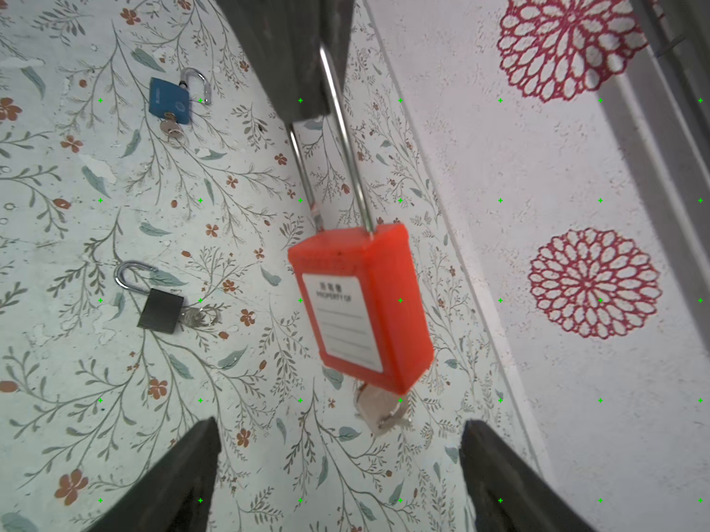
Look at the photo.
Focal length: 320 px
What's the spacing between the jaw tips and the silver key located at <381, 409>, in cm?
32.6 centimetres
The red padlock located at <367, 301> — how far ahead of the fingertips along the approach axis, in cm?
1.0 centimetres
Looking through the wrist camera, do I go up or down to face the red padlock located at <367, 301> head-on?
up
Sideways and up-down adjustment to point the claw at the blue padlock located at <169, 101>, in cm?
left 17.6 centimetres, up 7.4 centimetres
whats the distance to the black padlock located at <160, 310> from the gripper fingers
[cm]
24.0 centimetres
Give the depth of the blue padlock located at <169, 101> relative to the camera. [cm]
32.9 centimetres
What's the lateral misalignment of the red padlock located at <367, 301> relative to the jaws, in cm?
right 0.8 centimetres
